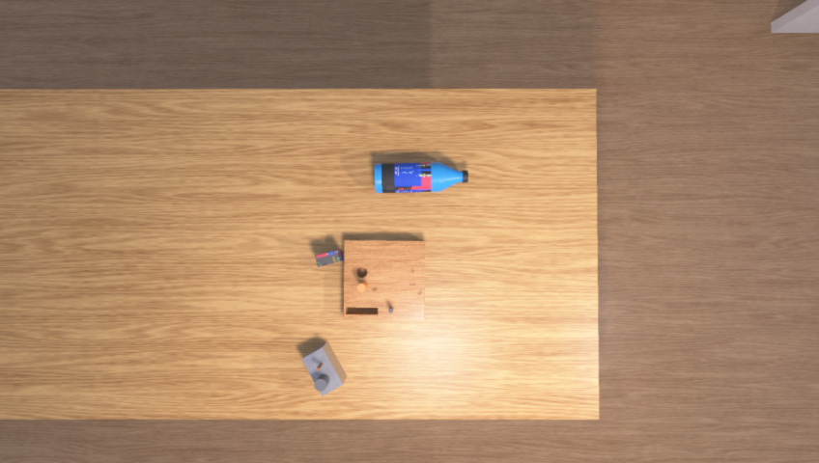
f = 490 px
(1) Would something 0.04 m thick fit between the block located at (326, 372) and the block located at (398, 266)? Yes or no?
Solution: yes
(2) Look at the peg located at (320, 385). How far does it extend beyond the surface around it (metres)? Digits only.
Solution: 0.04
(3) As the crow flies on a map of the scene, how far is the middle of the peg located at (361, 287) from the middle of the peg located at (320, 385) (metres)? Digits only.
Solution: 0.23
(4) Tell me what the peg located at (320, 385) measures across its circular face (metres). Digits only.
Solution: 0.03
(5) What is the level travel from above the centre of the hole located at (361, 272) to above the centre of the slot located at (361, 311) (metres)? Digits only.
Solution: 0.09
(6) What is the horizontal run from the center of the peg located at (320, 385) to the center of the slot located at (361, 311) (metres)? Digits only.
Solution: 0.17
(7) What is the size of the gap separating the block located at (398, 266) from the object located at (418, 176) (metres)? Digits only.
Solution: 0.11
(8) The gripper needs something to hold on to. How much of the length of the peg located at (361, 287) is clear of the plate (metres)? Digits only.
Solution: 0.07
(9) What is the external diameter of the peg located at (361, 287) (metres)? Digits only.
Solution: 0.02
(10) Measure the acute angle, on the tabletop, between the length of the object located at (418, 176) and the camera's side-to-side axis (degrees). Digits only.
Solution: 1
